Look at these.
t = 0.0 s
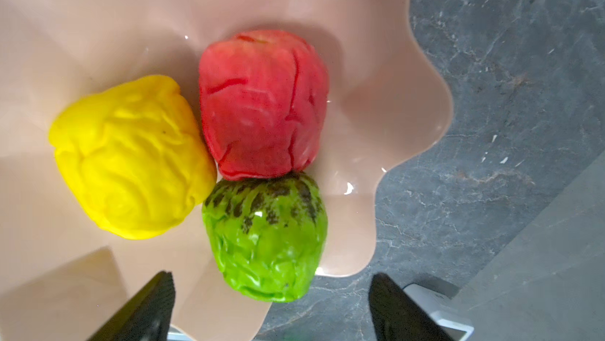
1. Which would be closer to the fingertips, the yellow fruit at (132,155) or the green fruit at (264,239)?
The green fruit.
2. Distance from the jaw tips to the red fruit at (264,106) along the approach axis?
Approximately 32 mm.
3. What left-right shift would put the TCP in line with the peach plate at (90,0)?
79 mm to the left.
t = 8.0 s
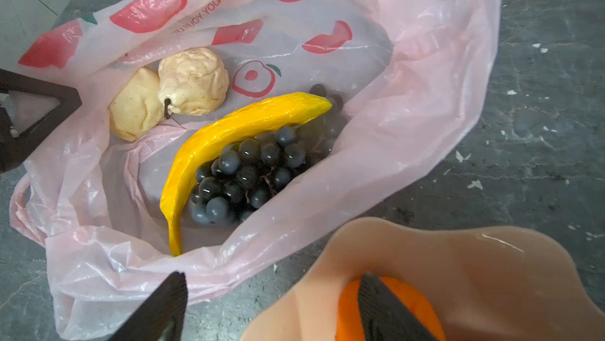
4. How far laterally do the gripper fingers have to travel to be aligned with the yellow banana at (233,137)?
36 mm to the left.
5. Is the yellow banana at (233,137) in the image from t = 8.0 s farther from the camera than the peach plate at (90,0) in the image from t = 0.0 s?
Yes.
